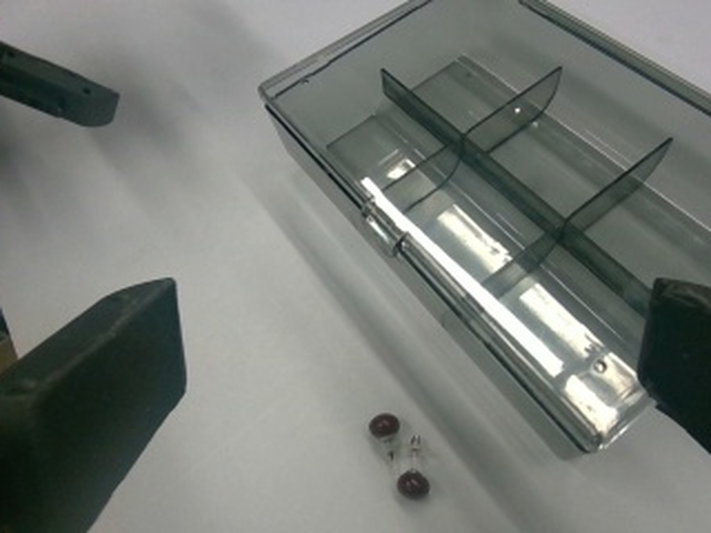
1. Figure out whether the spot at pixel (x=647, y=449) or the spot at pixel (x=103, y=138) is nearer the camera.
the spot at pixel (x=647, y=449)
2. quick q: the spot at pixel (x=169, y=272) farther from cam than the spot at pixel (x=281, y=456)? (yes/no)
yes
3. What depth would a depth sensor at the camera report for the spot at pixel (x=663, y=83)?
approximately 0.181 meters
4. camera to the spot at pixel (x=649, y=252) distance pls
approximately 0.197 meters
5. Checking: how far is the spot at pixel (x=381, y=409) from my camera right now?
approximately 0.189 meters
